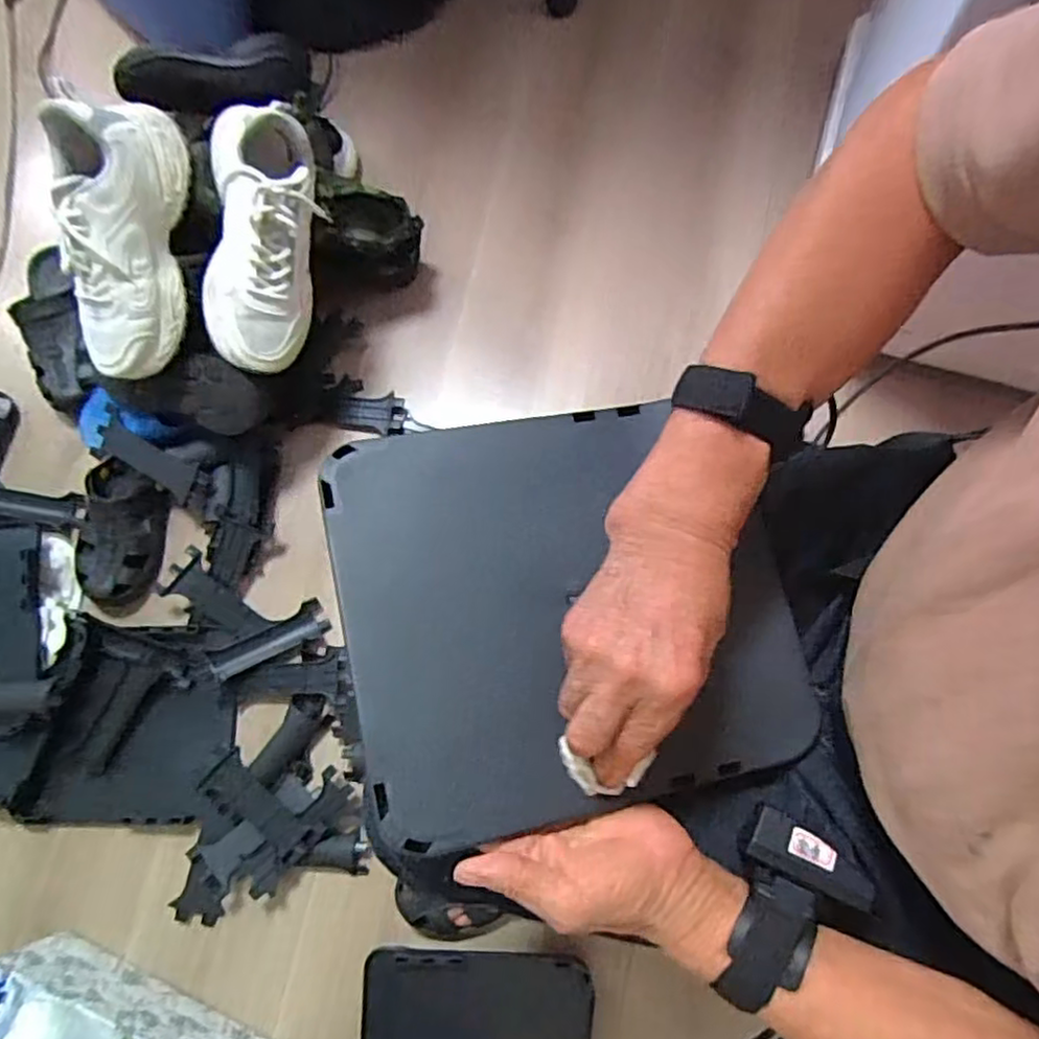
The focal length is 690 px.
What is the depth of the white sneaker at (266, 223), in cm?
75.6
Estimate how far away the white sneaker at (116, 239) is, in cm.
72.5
